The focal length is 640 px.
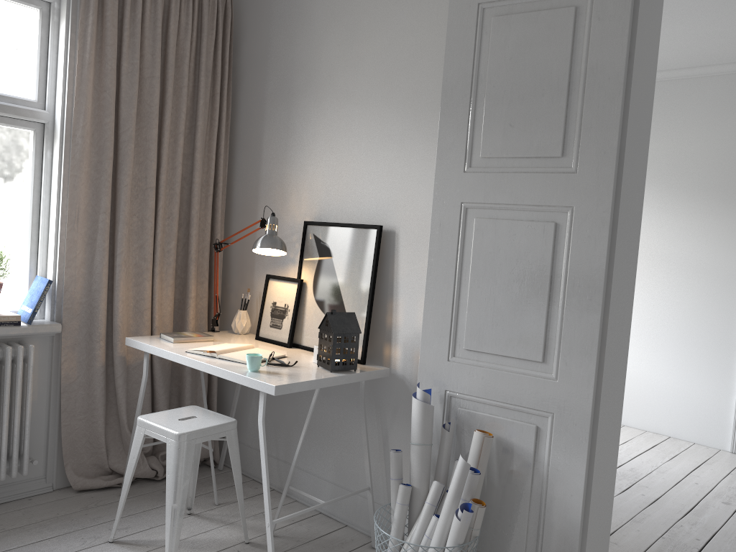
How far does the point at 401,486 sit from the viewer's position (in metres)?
2.32

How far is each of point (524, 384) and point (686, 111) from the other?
356 centimetres

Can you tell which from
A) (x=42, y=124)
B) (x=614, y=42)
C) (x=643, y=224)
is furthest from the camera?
(x=643, y=224)

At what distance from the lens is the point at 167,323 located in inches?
131

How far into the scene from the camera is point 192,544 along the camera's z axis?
8.73 ft

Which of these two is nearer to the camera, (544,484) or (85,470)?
(544,484)

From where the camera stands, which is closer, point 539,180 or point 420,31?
point 539,180

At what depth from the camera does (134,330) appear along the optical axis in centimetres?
320

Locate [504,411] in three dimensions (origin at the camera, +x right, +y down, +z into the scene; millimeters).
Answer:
(499, 501, 2321)

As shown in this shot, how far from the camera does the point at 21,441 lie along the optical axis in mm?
2887

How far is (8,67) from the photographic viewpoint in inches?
114

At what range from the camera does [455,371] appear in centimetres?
242

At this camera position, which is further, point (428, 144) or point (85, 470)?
point (85, 470)

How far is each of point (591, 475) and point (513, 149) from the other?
1.17m

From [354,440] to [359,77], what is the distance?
1.67m

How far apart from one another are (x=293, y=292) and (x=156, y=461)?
3.75ft

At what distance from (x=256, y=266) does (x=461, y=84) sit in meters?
1.55

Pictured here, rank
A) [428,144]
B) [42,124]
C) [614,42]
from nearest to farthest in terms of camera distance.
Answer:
[614,42] < [428,144] < [42,124]

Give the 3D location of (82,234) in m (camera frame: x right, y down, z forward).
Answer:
(-1.35, -0.18, 3.00)

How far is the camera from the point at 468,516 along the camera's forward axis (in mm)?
2057

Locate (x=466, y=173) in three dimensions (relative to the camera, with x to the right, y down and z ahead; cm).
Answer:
(37, -38, 239)

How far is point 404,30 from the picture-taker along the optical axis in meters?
2.77

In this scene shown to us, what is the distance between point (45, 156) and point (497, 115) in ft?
6.90
